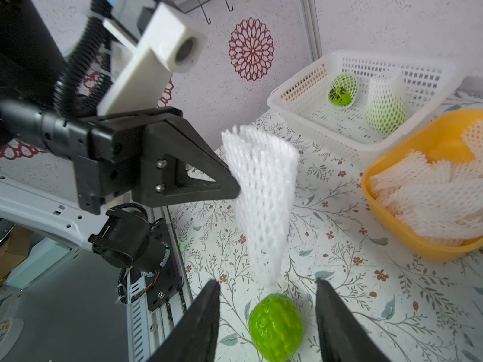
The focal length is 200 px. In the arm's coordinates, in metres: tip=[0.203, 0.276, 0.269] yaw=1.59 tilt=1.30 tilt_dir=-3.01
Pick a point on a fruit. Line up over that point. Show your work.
Fruit: at (275, 322)
Spot straight below the gripper: below the picture
Gap right in the picture ≈ -0.065 m
Gap up in the picture ≈ 0.035 m
Picture right, in the arm's axes = (cos(yaw), sin(yaw)) = (cos(1.59), sin(1.59)) = (-0.019, 1.000)
Picture up, in the arm's axes = (-sin(yaw), cos(yaw)) = (-1.000, -0.019)
Move = gap right × picture right + gap up × picture up = -0.065 × (-0.019, 1.000) + 0.035 × (-1.000, -0.019) = (-0.034, -0.066) m
New position = tip + move = (0.203, 0.276) + (-0.034, -0.066) = (0.169, 0.210) m
Distance to move = √((-0.034)² + (-0.066)²) = 0.074 m
Lined up to begin with (within 0.02 m)? 0.074 ≥ 0.02, so no
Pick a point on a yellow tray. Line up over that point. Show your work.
Yellow tray: at (438, 141)
Spot straight below the gripper: below the picture
Gap right in the picture ≈ 0.254 m
Gap up in the picture ≈ 0.288 m
Picture right, in the arm's axes = (cos(yaw), sin(yaw)) = (cos(1.59), sin(1.59)) = (-0.019, 1.000)
Picture up, in the arm's axes = (-sin(yaw), cos(yaw)) = (-1.000, -0.019)
Move = gap right × picture right + gap up × picture up = 0.254 × (-0.019, 1.000) + 0.288 × (-1.000, -0.019) = (-0.293, 0.249) m
New position = tip + move = (0.203, 0.276) + (-0.293, 0.249) = (-0.090, 0.525) m
Distance to move = √((-0.293)² + 0.249²) = 0.385 m
Lined up to begin with (within 0.02 m)? 0.385 ≥ 0.02, so no
